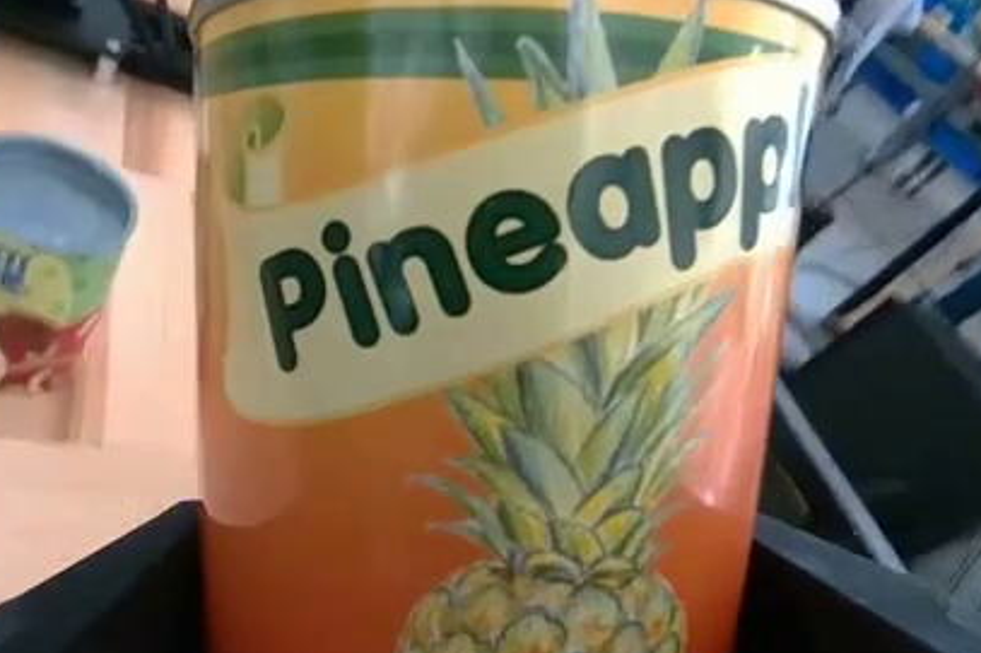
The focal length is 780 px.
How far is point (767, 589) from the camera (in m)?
0.088
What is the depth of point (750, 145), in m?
0.067
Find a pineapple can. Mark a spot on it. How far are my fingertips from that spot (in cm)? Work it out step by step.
Where the fingertips would meet: pixel (461, 529), depth ≈ 10.9 cm
Pineapple can: pixel (509, 369), depth ≈ 6.6 cm
Forward = object depth − fingertip depth = 6.6 − 10.9 = -4.3 cm
Right of the fingertips ≈ 0.0 cm
Down from the fingertips ≈ -2.1 cm
Total distance = √(forward² + right² + down²) = √((-4.3)² + 0.0² + (-2.1)²) = 4.8 cm
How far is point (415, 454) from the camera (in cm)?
6.8
